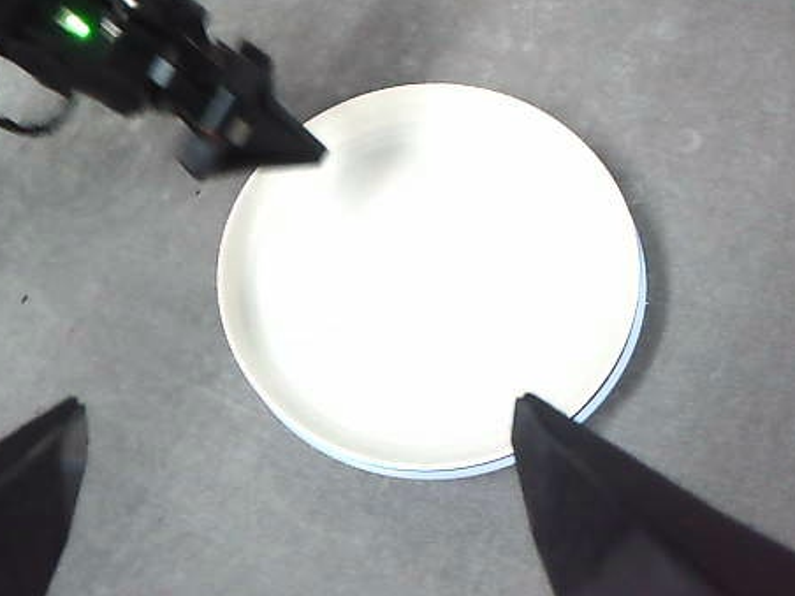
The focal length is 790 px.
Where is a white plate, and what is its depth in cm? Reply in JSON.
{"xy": [438, 273], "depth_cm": 40.9}
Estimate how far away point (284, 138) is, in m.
0.38
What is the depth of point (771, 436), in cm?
33.5
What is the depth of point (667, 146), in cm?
41.9
